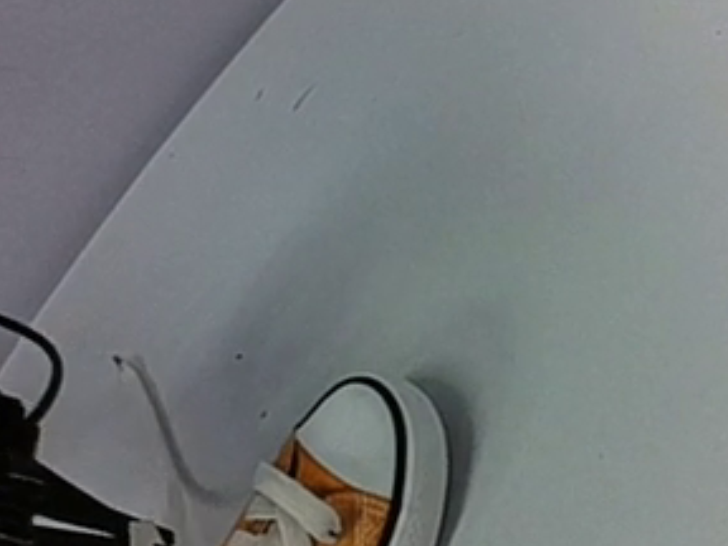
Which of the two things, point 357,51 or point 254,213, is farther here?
point 357,51

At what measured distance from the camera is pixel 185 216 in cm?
64.6

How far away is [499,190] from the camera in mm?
445

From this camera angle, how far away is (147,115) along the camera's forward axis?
29.52 inches

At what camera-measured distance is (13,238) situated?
0.71 m

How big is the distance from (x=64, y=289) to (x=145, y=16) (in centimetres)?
24.0

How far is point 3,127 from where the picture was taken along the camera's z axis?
684 mm

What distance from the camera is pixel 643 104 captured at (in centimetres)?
41.7

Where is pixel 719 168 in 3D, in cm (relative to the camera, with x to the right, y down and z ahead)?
(15.8, -4.8, 36.5)

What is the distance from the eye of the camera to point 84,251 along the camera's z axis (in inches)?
28.74

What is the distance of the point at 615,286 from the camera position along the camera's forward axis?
366 millimetres

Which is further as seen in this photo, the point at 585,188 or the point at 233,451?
the point at 233,451

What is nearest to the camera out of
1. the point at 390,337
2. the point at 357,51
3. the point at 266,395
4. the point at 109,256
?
the point at 390,337

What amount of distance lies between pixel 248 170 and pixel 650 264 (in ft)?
1.11

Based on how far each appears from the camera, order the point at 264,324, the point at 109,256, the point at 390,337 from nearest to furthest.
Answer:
the point at 390,337
the point at 264,324
the point at 109,256

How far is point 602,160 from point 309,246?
18.9 cm

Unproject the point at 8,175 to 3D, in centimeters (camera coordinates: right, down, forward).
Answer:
(-30.2, -8.2, 69.8)

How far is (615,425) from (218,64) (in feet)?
1.83

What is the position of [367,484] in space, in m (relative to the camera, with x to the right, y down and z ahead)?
(0.000, 0.083, 0.340)

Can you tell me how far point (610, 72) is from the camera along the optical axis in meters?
0.45

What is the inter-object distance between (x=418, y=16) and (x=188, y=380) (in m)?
0.29

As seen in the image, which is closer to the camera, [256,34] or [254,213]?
[254,213]

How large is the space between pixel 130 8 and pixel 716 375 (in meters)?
0.59
